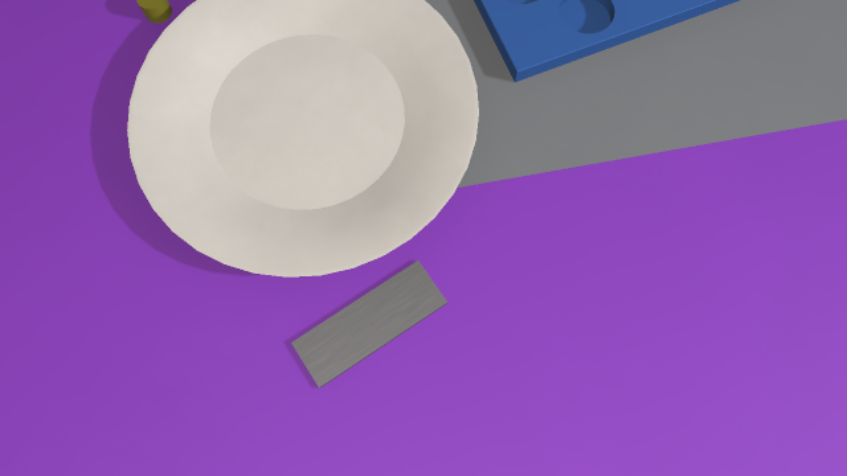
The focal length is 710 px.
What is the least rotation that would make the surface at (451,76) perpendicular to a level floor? Around 73°.
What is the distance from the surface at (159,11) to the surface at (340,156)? Around 16.7cm.
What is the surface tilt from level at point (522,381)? Around 0°.
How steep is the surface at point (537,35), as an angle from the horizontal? Around 0°.
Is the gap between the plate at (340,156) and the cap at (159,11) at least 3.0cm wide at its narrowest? No.
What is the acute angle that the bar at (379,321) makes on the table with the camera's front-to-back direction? Around 57°.
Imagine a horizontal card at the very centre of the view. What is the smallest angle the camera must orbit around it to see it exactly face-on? Around 18°.
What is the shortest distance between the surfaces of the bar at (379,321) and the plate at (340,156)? Around 1.9cm.
